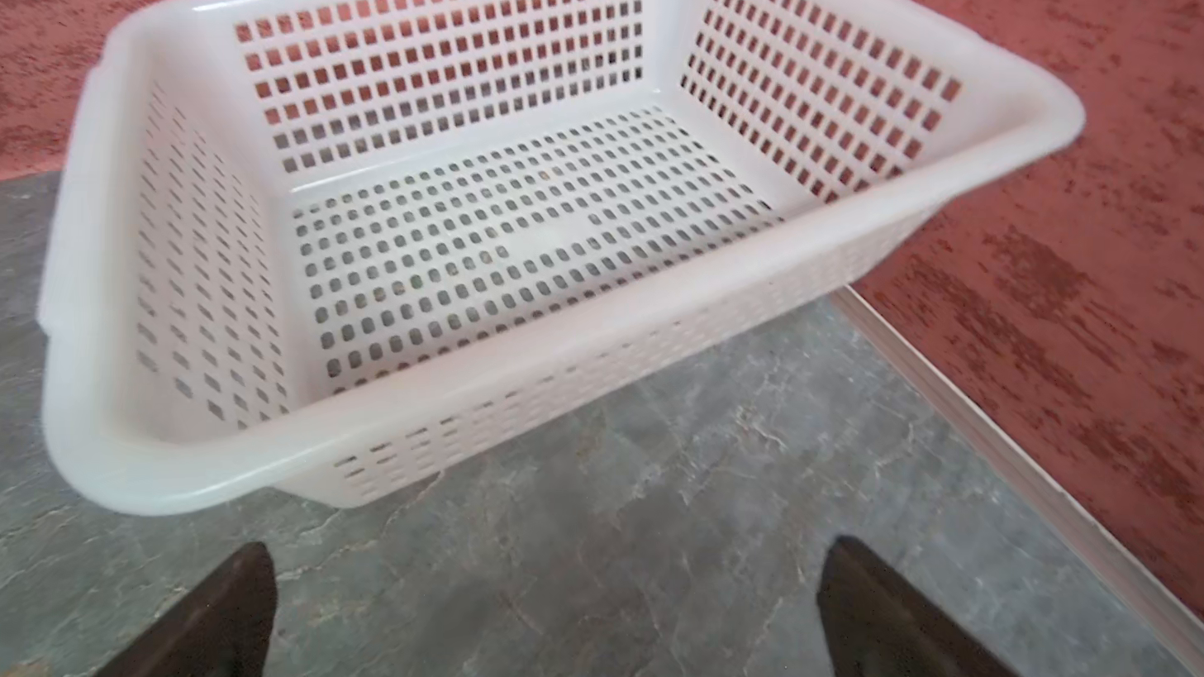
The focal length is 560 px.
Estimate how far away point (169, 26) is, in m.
0.27
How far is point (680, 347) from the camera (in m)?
0.23
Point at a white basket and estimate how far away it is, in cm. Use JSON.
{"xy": [574, 148], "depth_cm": 36.1}
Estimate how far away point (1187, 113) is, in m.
0.20
